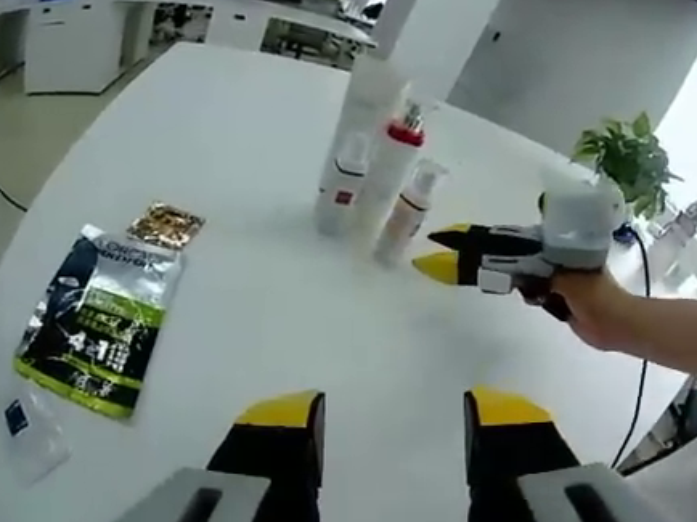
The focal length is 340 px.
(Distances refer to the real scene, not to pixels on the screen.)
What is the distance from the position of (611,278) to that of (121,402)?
40.8 cm

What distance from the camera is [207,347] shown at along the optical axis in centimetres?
23.3

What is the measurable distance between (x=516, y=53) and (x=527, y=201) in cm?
292.5

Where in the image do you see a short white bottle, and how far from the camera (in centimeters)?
(342,187), 33.2 centimeters

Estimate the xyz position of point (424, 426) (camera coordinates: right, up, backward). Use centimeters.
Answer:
(5.6, -13.1, -24.0)

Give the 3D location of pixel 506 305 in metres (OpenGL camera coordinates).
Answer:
(0.191, -0.058, -0.380)

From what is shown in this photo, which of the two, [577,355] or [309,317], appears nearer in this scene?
[309,317]

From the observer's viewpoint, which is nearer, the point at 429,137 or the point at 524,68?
the point at 429,137

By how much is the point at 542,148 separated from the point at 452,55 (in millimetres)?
1683

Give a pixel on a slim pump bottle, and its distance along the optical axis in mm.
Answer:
(407, 211), 332 mm

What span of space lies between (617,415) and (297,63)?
1.094 m

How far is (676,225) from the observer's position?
0.610 metres

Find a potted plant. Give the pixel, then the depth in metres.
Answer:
(631, 153), 0.727 metres

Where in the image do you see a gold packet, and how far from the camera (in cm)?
[166,225], 29.8 cm

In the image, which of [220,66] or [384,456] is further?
[220,66]

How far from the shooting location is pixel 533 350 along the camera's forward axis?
0.337 metres

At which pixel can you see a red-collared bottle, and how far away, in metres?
(392, 158), 0.326 metres

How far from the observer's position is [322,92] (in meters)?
0.731

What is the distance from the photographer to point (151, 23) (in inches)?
85.59

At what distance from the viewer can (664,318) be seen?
0.202m

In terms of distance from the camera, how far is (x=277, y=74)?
0.735 meters

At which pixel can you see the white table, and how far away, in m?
(262, 330), 0.261 m

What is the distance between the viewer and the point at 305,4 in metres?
3.037
